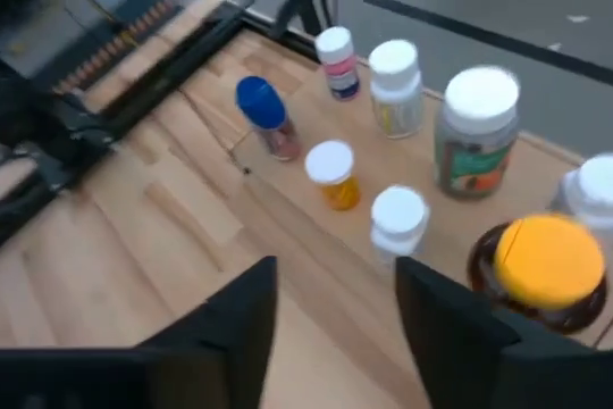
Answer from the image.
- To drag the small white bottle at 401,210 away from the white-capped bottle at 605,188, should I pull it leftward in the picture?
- Yes
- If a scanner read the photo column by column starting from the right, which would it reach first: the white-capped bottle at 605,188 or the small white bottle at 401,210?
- The white-capped bottle
